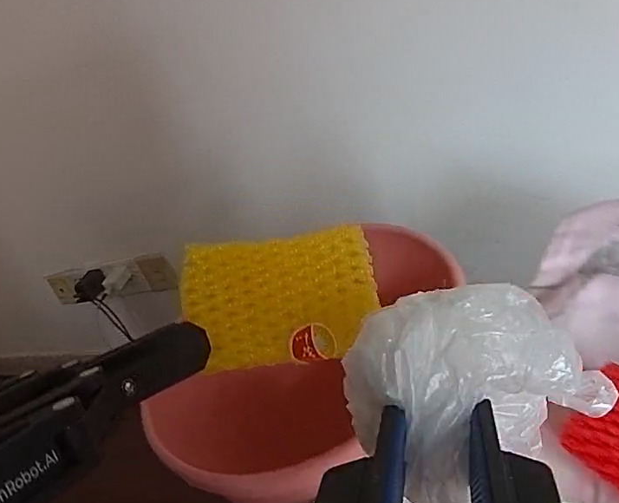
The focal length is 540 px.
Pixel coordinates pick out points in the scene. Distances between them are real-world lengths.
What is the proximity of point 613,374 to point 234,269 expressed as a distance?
179 mm

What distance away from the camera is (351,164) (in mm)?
808

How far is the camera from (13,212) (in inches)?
45.61

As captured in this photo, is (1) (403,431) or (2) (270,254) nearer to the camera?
(1) (403,431)

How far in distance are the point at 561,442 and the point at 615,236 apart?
16.1cm

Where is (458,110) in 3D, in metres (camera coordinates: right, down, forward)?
(0.199, -0.198, 0.700)

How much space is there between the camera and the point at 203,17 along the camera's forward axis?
2.423 feet

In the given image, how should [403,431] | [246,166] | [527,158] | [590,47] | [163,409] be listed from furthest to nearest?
[246,166] → [527,158] → [590,47] → [163,409] → [403,431]

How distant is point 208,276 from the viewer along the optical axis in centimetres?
21.7

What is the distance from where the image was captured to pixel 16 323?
4.829ft

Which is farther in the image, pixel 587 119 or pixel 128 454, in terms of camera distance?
pixel 128 454

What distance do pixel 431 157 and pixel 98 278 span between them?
762 millimetres

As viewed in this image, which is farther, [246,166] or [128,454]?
[128,454]

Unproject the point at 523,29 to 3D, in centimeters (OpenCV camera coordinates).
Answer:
(25.9, -29.0, 60.3)

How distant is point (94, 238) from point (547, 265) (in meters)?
0.999

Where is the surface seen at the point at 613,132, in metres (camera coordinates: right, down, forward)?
(0.408, -0.172, 0.634)

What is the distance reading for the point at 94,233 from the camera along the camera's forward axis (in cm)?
109.6

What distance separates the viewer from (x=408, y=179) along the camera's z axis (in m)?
0.792

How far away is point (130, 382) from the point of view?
164mm

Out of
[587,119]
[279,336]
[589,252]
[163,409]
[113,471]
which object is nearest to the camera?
[279,336]

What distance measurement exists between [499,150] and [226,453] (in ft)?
1.830

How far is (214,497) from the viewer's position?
0.944 meters

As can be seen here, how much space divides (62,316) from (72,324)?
0.034 m
